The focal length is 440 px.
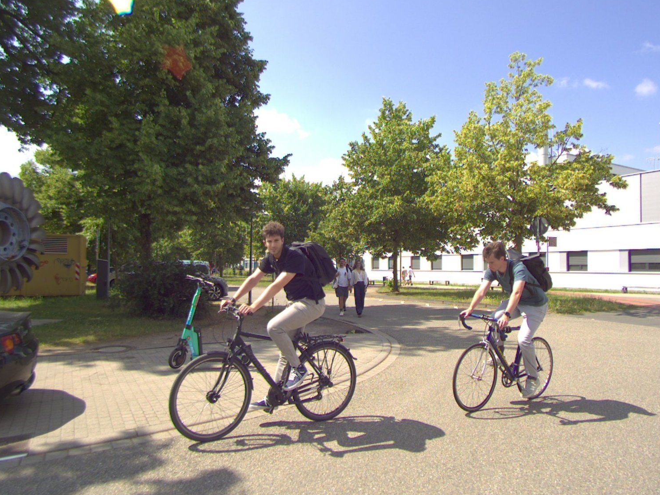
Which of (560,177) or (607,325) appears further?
(560,177)

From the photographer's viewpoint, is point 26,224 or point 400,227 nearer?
point 26,224

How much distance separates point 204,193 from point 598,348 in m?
8.60

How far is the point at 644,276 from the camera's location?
99.1 ft

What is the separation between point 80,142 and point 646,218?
33.5 m

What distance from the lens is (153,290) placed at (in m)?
10.5

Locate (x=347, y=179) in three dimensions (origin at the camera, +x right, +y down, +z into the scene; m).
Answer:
(0.93, -3.66, 24.62)

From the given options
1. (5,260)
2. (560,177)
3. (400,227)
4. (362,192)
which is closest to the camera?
(5,260)

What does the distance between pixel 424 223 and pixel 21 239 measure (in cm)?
1760

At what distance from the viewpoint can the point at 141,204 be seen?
1156 cm

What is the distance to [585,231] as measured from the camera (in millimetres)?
33536

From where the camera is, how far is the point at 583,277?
33.6 meters

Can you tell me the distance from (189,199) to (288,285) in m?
7.98

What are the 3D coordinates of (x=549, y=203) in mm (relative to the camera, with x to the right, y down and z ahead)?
(6818, -1302, 14009)

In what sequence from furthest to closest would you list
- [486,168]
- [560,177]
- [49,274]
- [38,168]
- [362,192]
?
[38,168]
[362,192]
[49,274]
[486,168]
[560,177]

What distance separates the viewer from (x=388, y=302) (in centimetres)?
1699

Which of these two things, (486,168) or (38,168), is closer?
(486,168)

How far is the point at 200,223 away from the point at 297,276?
291 inches

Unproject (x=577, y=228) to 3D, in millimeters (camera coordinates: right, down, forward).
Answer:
(18599, -1386, 33955)

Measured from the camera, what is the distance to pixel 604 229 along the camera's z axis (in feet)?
106

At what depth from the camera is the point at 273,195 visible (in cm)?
3188

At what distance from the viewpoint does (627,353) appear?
7.42 metres

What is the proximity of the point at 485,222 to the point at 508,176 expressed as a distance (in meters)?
2.06
